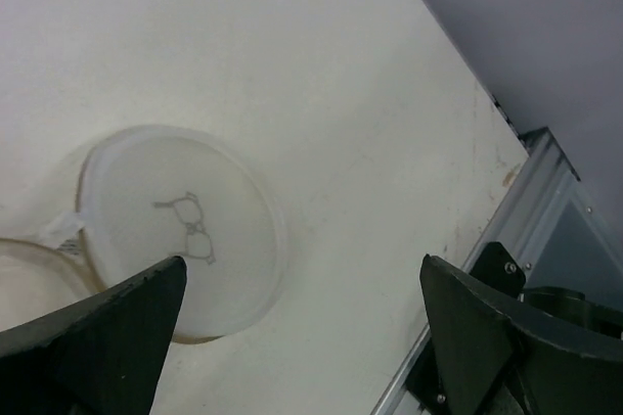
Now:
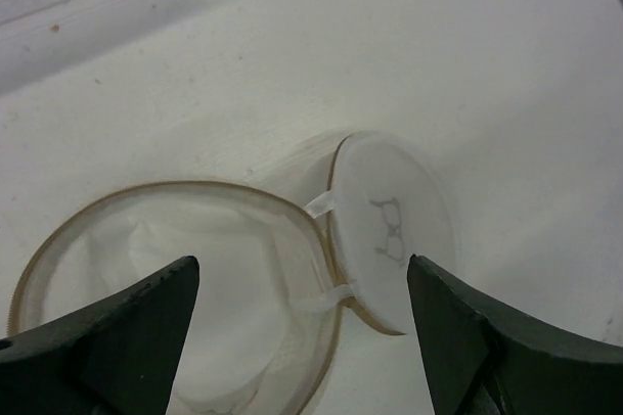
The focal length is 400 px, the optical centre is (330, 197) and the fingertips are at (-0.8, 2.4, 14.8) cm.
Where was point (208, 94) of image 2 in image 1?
out of view
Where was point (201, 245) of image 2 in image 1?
out of view
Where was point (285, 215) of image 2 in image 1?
[8, 254]
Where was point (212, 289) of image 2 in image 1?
out of view
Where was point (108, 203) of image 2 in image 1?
out of view
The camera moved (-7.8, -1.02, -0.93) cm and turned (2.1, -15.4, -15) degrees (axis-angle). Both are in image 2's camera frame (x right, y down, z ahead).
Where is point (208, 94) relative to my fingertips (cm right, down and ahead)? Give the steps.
Same point in image 1: out of view, so can't triangulate
Estimated depth ≈ 31.2 cm
Right of the camera = (x − centre x) × depth ÷ focal length = (208 − 330) × 31.2 ÷ 400 = -9.5 cm
Down from the camera = (y − centre y) × depth ÷ focal length = (94 − 197) × 31.2 ÷ 400 = -8.0 cm
Offset = (right, down, depth) − fingertips = (-9.5, -8.0, 31.2) − (-0.8, 2.4, 14.8) = (-8.7, -10.4, 16.4) cm
If I closed now, would that point be between the fingertips? no
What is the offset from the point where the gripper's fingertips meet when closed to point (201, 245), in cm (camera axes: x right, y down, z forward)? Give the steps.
Same point in image 1: out of view, so can't triangulate
Estimated depth ≈ 22.0 cm
Right of the camera = (x − centre x) × depth ÷ focal length = (201 − 330) × 22.0 ÷ 400 = -7.1 cm
Down from the camera = (y − centre y) × depth ÷ focal length = (245 − 197) × 22.0 ÷ 400 = 2.6 cm
Offset = (right, down, depth) − fingertips = (-7.1, 2.6, 22.0) − (-0.8, 2.4, 14.8) = (-6.3, 0.2, 7.2) cm
If I closed now, would that point be between the fingertips? no
